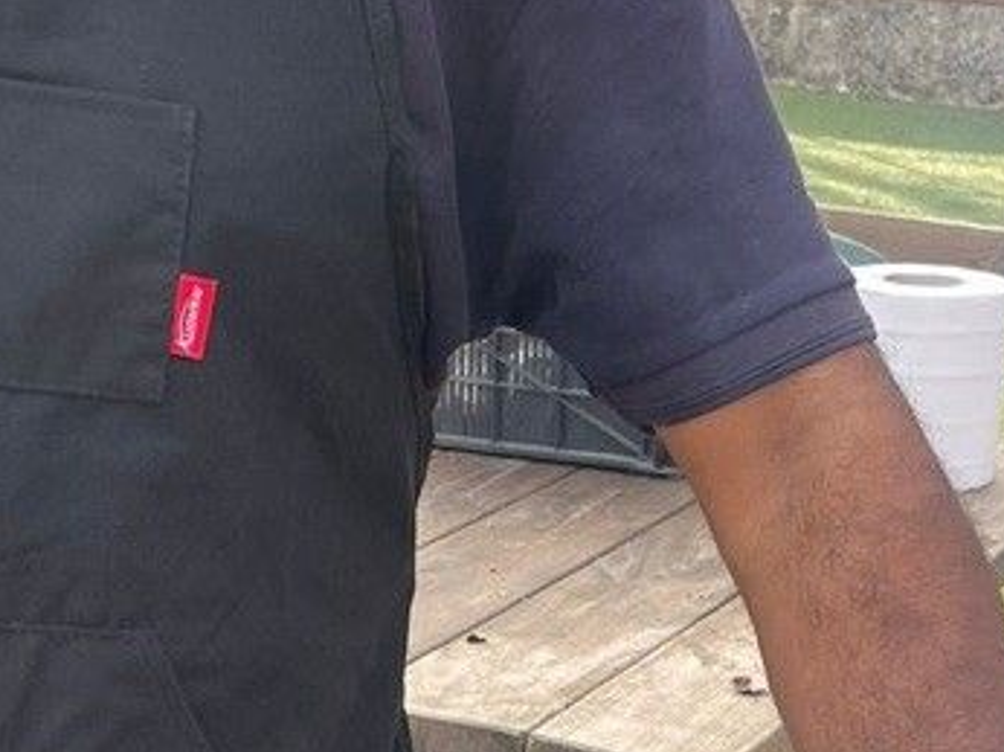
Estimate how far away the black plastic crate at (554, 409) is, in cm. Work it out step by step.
Opposite edges: (433, 431), (662, 462)
True size: about 33.6 cm
Size in the image = sqrt((662 - 433)^2 + (462 - 431)^2) = 231 px
Focal length: about 2970 px
Depth = focal length * true size / size in the image = 2970 * 33.6 / 231 = 432.0 cm
